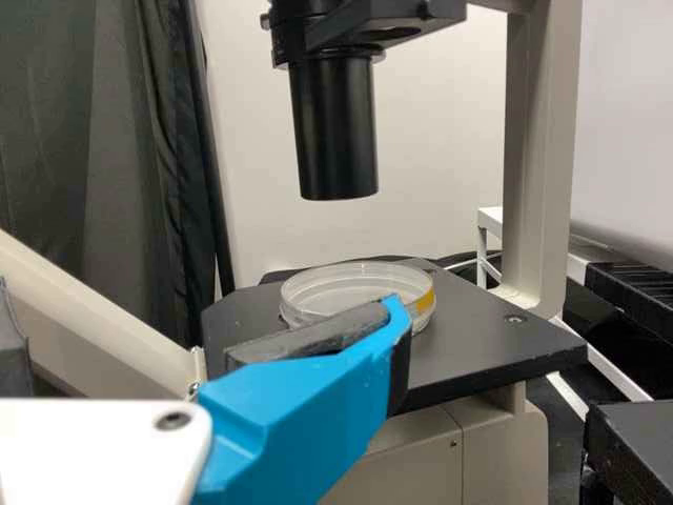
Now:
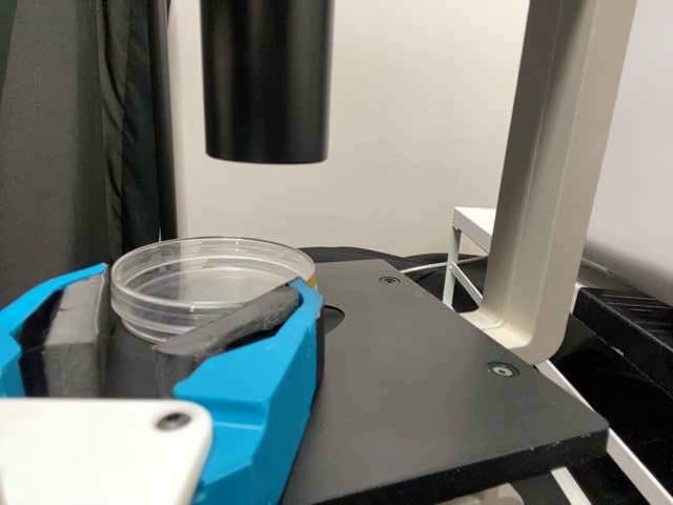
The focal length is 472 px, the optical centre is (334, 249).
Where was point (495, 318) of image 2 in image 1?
[512, 289]
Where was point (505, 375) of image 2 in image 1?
[517, 322]
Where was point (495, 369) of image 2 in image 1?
[510, 319]
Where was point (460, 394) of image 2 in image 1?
[485, 335]
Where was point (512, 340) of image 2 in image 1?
[526, 303]
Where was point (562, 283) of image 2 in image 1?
[556, 256]
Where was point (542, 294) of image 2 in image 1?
[542, 266]
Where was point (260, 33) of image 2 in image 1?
[332, 121]
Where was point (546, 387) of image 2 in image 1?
[545, 326]
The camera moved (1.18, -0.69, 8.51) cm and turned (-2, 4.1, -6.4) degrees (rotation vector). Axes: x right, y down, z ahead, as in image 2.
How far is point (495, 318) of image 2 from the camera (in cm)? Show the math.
Match in image 1: (512, 289)
Lens distortion: small
Corrected for the turn = (512, 289) rotated by (2, -4.1, 6.4) degrees = (470, 289)
Disparity in y = 289 − 318 = -29 px
Pixels from centre = 289 − 249 = 40 px
Depth = (focal length × move down − pixels from centre × move ahead) ÷ disparity = (472 × (-0.69) − 40 × 8.51) ÷ (-29) = (-325.68 − 340.4) ÷ (-29) = -666.08 ÷ (-29) = 23.0 cm
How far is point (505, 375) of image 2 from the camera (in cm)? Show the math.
Match in image 1: (517, 322)
Lens distortion: small
Corrected for the turn = (517, 322) rotated by (2, -4.1, 6.4) degrees = (470, 321)
Disparity in y = 321 − 375 = -54 px
Pixels from centre = 321 − 249 = 72 px
Depth = (focal length × move down − pixels from centre × move ahead) ÷ disparity = (472 × (-0.69) − 72 × 8.51) ÷ (-54) = (-325.68 − 612.72) ÷ (-54) = -938.4 ÷ (-54) = 17.4 cm
